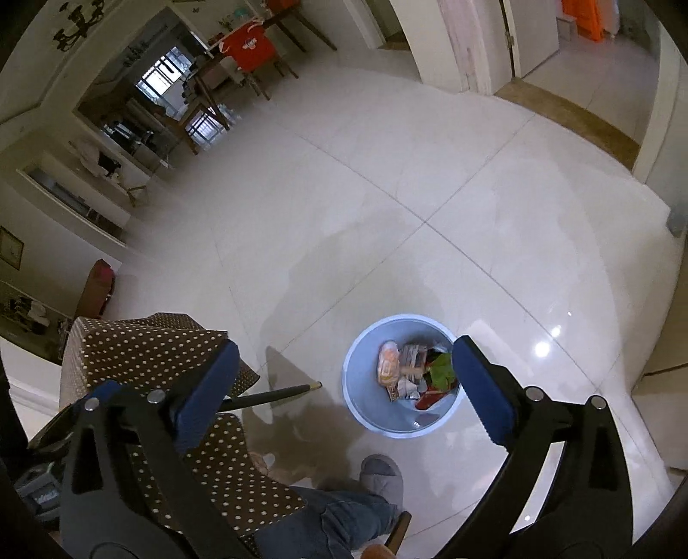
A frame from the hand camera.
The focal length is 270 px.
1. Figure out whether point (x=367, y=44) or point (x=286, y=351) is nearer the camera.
Point (x=286, y=351).
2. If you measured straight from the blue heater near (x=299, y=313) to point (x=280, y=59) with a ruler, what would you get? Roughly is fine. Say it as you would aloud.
Not in the image.
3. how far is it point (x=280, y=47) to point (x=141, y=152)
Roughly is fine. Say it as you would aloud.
Two hundred eighty-six centimetres.
